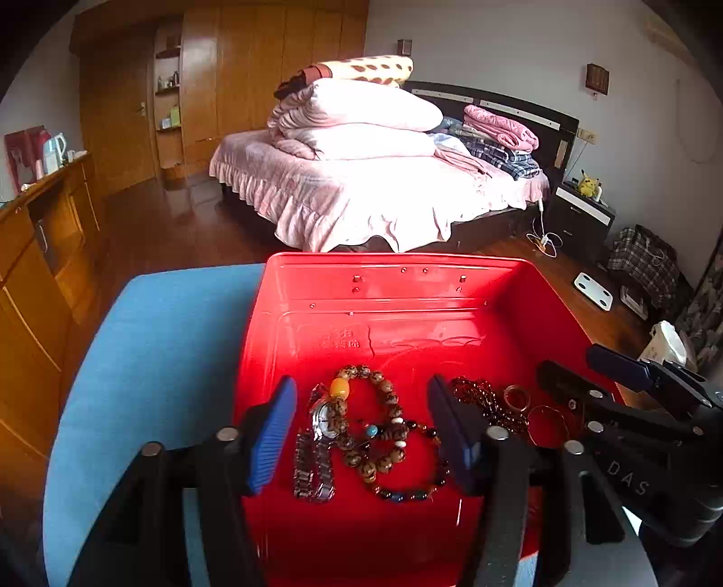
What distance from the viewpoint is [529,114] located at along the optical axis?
1.56 metres

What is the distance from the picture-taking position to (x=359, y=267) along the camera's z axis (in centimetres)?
23.1

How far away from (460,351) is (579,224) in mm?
1942

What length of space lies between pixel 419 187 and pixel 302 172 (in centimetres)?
40.9

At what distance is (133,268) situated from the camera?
1.17 meters

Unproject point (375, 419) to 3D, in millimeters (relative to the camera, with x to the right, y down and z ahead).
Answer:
(10, 78, 183)

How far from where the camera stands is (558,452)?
2.33 inches

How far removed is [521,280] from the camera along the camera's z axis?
0.810 ft

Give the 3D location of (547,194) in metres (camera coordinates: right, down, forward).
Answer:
(1.377, -0.838, 1.592)

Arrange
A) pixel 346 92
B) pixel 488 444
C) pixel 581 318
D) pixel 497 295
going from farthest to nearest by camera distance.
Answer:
pixel 581 318
pixel 346 92
pixel 497 295
pixel 488 444

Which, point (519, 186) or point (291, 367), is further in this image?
point (519, 186)

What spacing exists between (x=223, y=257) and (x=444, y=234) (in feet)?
3.51

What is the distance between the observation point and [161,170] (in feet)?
7.65

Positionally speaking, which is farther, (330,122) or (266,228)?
(266,228)

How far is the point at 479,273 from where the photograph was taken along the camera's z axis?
249 millimetres

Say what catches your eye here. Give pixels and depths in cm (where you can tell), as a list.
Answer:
- dark red bead necklace (484,398)
- brown ring (518,398)
- metal watch (316,447): 15.4 cm
- thin bangle (549,425)
- red plastic bin (389,316): 26.4 cm
- blue cloth (154,361): 19.8 cm

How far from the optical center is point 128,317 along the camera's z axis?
0.23 metres
